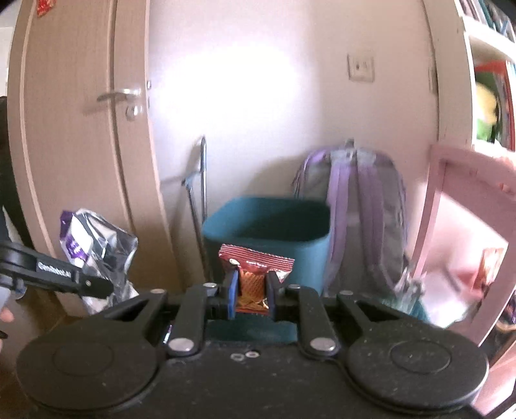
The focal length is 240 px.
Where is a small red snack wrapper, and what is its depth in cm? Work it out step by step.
Pixel: (253, 264)
Endpoints: (243, 312), (257, 251)
Size in pixels = sqrt((257 - 243)^2 + (312 - 251)^2) = 63 px
True size ≈ 3.6 cm
Depth = focal length * true size / size in pixels = 240 * 3.6 / 63 = 13.7 cm
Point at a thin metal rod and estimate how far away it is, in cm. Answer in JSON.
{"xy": [203, 140], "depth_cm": 76.1}
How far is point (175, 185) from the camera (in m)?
0.855
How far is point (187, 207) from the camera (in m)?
0.883
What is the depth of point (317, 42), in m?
0.576
